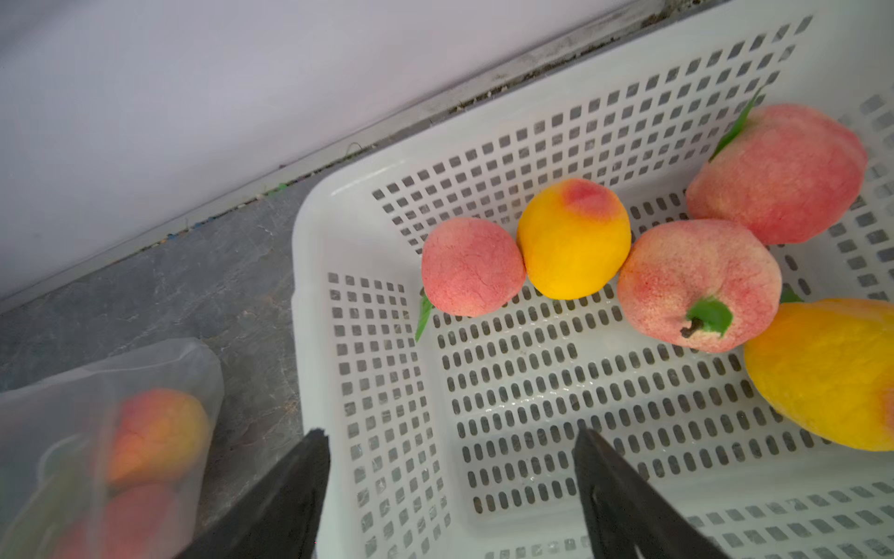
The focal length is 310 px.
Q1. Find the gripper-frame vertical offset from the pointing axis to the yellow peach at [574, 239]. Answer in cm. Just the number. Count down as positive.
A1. -2.3

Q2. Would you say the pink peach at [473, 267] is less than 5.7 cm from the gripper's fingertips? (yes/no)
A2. no

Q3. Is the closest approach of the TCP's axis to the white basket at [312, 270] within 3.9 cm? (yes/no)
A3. no

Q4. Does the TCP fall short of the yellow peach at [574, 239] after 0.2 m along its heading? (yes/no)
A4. no

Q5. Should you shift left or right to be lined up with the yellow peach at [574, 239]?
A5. right

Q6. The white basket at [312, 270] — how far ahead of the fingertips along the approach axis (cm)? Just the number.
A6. 10.1

